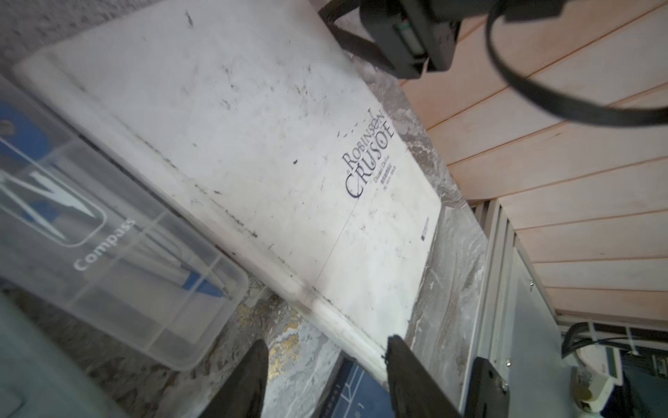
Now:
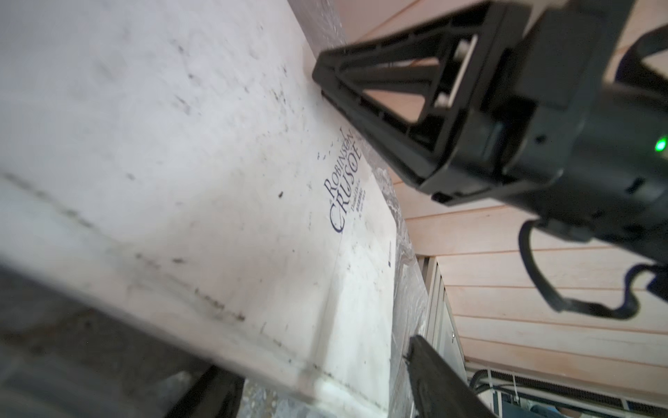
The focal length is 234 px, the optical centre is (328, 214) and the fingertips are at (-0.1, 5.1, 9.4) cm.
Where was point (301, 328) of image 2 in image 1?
[304, 258]
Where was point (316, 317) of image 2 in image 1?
[320, 255]
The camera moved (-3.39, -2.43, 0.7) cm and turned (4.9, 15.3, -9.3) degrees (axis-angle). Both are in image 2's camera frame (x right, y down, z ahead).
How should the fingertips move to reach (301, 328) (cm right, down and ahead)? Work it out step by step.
Same point in image 1: (304, 258)
Lens distortion: small
With the camera's turn undone = (304, 258) rotated by (-4.9, -15.3, 9.3) degrees = (227, 273)
Shift in x = 227 - 301 = -74 px
Pixels from centre = 227 - 328 = -101 px
Depth = (focal length * move right - pixels from centre * move ahead) / shift = (234 * (-3.39) - (-101) * 0.7) / (-74) = (-793.26 - (-70.7)) / (-74) = -722.56 / (-74) = 9.8 cm
Right of the camera ~ -1.1 cm
Down from the camera ~ 4.5 cm
From the fingertips = (right, down, depth) - fingertips = (-1.1, 4.5, 9.8) - (-0.1, 5.1, 9.4) = (-1.0, -0.6, 0.4) cm
Is that point where the fingertips would close? maybe
